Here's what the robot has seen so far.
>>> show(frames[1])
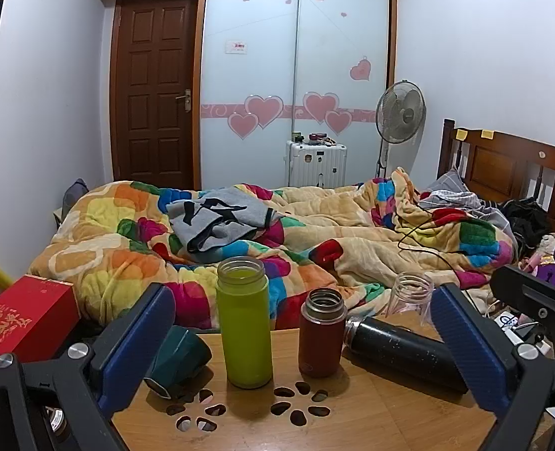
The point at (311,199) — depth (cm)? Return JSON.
{"value_cm": 135}

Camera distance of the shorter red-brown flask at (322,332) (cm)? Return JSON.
{"value_cm": 37}

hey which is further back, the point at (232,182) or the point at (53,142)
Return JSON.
{"value": "point at (232,182)"}

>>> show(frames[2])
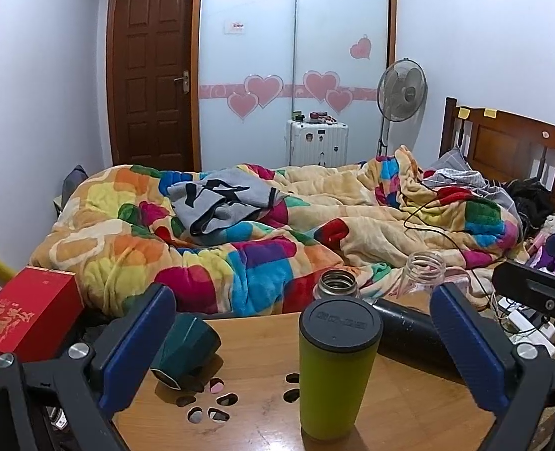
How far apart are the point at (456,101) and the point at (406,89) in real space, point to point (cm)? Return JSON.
{"value_cm": 35}

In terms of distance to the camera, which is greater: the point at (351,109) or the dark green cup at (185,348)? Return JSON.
{"value": "point at (351,109)"}

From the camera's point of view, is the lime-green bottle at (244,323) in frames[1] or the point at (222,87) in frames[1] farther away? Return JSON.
{"value": "point at (222,87) in frames[1]"}

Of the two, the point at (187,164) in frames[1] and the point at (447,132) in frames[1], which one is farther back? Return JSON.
{"value": "point at (187,164) in frames[1]"}

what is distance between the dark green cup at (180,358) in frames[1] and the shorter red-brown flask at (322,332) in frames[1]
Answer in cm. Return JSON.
{"value_cm": 18}

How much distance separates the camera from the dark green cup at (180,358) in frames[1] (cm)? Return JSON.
{"value_cm": 36}

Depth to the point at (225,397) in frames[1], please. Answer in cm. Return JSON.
{"value_cm": 37}

